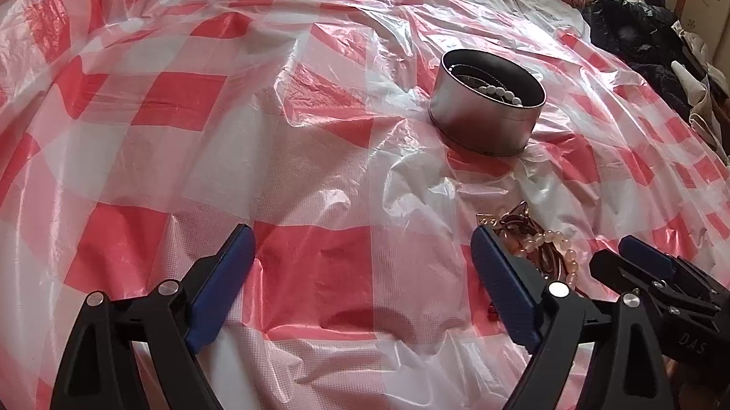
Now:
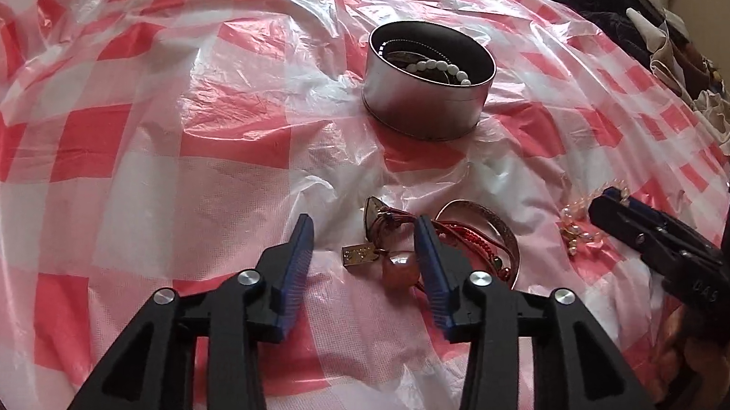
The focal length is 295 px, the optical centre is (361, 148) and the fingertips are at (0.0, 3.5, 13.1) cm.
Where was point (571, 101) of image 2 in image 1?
[610, 140]
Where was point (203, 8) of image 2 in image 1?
[290, 11]
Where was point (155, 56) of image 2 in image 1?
[250, 41]
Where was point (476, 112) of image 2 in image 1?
[525, 137]
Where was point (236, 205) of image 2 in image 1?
[323, 168]
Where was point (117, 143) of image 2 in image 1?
[210, 105]
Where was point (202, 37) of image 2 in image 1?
[296, 31]
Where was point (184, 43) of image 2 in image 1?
[281, 33]
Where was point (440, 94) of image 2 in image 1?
[498, 112]
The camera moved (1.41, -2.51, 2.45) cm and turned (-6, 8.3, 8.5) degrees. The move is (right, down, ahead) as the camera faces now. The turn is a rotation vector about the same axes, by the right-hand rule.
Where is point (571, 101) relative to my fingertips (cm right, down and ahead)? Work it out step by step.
Same point in image 1: (610, 140)
Lens distortion: too large to triangulate
Depth: about 25.0 cm
Right of the camera: about 22.1 cm
Down from the camera: about -4.9 cm
From the fingertips = (right, down, depth) - fingertips = (22.1, -4.9, 25.0) - (0.0, 3.5, 13.1) = (22.1, -8.4, 11.9) cm
If I closed now, would that point be between the fingertips? no
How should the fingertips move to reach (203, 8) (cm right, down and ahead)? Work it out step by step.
Same point in image 1: (290, 11)
Lens distortion: too large to triangulate
Depth: about 23.9 cm
Right of the camera: about -15.7 cm
Down from the camera: about -13.9 cm
From the fingertips = (right, down, depth) - fingertips = (-15.7, -13.9, 23.9) - (0.0, 3.5, 13.1) = (-15.7, -17.4, 10.8) cm
If I closed now, would that point be between the fingertips? no
